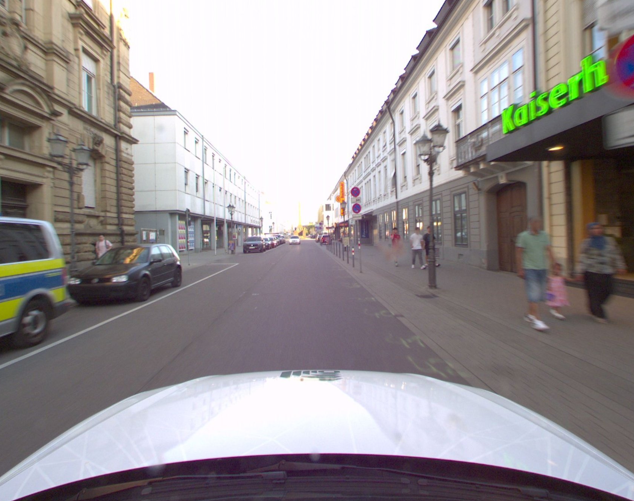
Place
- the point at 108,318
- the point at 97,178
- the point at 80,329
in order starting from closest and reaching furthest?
the point at 80,329 → the point at 108,318 → the point at 97,178

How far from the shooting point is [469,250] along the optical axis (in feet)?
52.2

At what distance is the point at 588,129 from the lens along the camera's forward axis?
23.1 feet

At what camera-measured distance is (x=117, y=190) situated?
64.9 ft

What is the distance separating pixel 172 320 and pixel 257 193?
73823 mm

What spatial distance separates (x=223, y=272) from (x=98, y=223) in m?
7.96

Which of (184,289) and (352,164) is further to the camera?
(352,164)

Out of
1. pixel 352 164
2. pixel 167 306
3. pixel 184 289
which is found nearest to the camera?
pixel 167 306

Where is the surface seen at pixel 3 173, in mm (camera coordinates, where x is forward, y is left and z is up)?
(11770, 10513, 2568)

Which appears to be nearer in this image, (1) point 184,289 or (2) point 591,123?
(2) point 591,123

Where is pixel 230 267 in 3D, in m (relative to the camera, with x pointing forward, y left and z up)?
(18.13, 4.31, -0.83)

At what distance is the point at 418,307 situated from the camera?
784 cm

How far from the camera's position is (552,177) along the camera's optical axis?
410 inches

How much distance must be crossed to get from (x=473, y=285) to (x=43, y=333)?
32.4 ft

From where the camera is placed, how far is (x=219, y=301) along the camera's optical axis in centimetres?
867

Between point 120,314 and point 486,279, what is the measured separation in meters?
10.3

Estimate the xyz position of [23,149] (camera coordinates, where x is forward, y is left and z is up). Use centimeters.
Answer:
(1342, 1123, 384)

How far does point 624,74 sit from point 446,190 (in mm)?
16619

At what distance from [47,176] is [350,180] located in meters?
45.2

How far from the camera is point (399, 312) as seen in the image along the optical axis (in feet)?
24.0

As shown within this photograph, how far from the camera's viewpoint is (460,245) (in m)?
17.0

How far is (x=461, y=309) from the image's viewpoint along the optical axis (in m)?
7.60

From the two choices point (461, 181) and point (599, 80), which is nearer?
point (599, 80)
